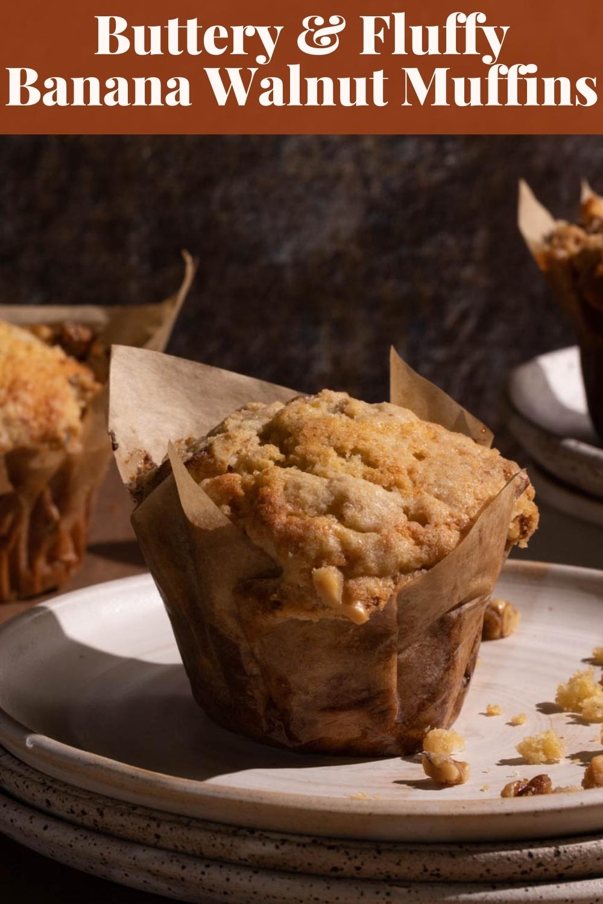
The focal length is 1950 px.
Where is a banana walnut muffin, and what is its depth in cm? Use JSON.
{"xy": [348, 495], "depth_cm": 36.1}
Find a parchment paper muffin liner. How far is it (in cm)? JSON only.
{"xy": [276, 647], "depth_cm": 36.4}
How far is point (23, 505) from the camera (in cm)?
53.9
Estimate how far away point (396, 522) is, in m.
0.36
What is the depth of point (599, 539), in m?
0.53
